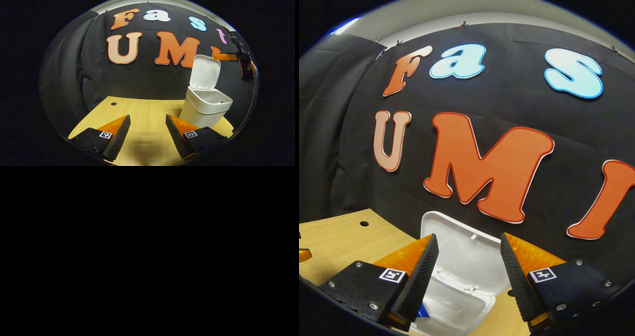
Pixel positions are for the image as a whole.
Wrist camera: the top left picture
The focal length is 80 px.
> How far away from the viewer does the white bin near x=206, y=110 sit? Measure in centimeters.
About 18.4cm from the camera.
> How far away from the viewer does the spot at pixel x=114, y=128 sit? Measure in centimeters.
About 8.5cm from the camera.
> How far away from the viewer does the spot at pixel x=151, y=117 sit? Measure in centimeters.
About 48.4cm from the camera.
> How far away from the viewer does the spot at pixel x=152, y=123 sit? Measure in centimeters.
About 43.7cm from the camera.
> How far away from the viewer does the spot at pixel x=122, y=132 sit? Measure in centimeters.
About 8.4cm from the camera.
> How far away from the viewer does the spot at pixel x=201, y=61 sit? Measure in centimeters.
About 31.0cm from the camera.
